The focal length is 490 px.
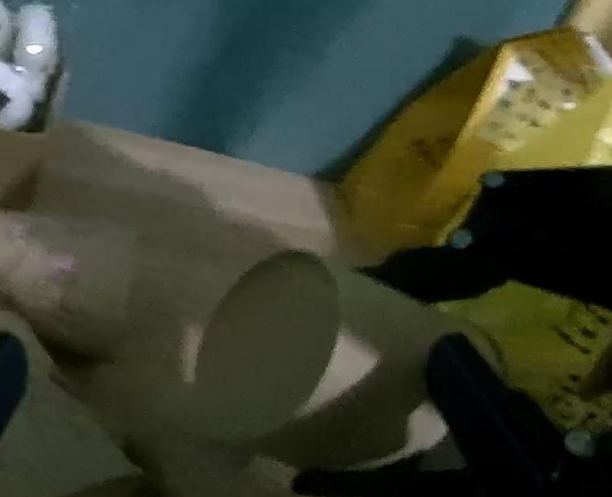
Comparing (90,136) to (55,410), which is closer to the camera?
(55,410)

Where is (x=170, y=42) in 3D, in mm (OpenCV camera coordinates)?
(-104, -164, 356)

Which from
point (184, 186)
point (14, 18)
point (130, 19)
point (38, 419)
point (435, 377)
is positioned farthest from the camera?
point (184, 186)

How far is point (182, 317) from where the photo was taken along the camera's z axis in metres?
0.290

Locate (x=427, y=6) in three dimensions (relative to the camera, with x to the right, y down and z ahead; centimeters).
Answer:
(11.7, -21.4, 40.1)

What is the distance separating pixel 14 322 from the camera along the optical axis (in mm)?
169

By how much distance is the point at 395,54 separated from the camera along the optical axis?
430 millimetres

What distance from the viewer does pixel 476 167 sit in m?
0.414

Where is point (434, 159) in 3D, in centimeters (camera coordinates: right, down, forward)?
(12.0, -8.0, 44.1)

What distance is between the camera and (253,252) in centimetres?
37.4

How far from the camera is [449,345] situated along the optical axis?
105mm

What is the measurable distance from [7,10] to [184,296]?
8.35 inches

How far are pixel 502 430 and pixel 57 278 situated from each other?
0.590 ft

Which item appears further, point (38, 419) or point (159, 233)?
point (159, 233)

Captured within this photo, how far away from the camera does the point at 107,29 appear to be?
12.61 inches

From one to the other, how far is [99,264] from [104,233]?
17 millimetres

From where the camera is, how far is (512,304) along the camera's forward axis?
0.348 m

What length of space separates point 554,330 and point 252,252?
0.244 meters

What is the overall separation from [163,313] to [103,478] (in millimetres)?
151

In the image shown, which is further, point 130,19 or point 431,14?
point 431,14

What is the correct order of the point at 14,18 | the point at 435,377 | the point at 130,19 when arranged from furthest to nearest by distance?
the point at 130,19
the point at 14,18
the point at 435,377

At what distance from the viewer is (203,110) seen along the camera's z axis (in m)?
0.419

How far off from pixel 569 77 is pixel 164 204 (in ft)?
1.164
